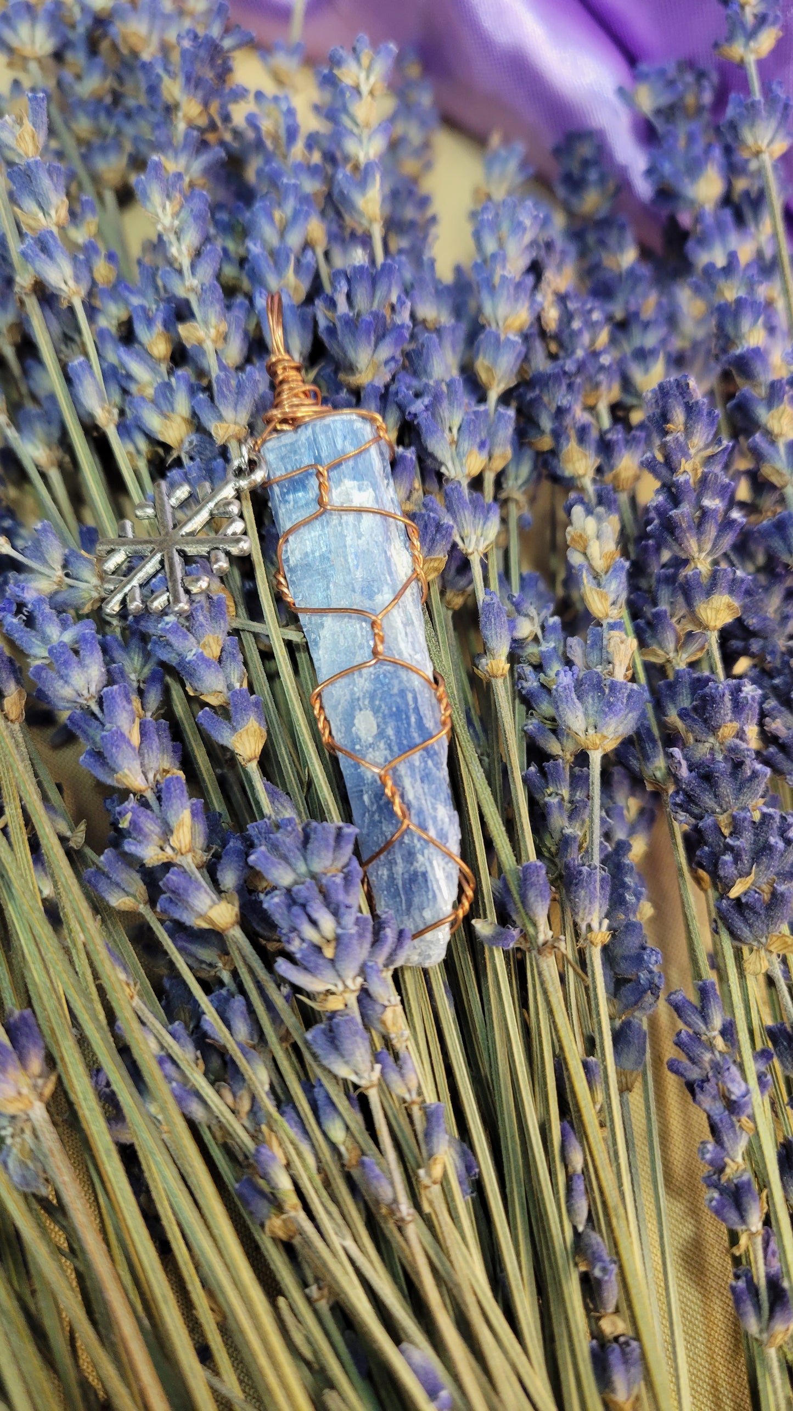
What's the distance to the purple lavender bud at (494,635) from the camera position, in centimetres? Close to 11.0 centimetres.
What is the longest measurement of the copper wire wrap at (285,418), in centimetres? I'd guess 5.4 centimetres.
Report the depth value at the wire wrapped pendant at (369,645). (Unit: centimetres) Depth: 11.2 centimetres.
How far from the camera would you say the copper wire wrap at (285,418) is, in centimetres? The copper wire wrap at (285,418) sits about 11.8 centimetres away.
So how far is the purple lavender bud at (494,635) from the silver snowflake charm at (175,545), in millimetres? It's about 26 millimetres.
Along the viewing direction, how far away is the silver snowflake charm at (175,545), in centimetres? 11.1 centimetres.
